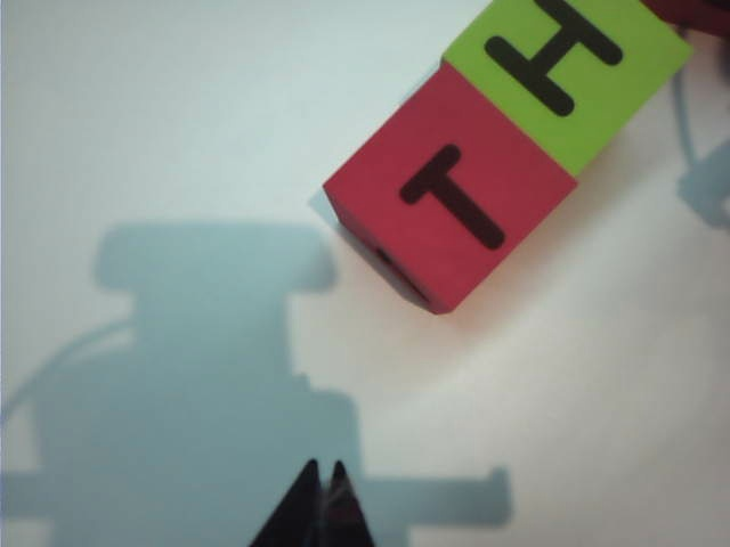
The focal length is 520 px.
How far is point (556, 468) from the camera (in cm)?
18.2
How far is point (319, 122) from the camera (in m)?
0.195
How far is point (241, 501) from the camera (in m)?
0.184
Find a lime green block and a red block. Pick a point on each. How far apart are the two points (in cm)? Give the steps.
Lime green block: at (607, 91), depth ≈ 14.1 cm
Red block: at (449, 185), depth ≈ 14.0 cm
Difference across the image ≈ 5.0 cm
Depth difference = 14.1 - 14.0 = 0.1 cm
Straight-line distance = sqrt(difference across the image^2 + depth difference^2) = sqrt(5.0^2 + 0.1^2) = 5.0 cm
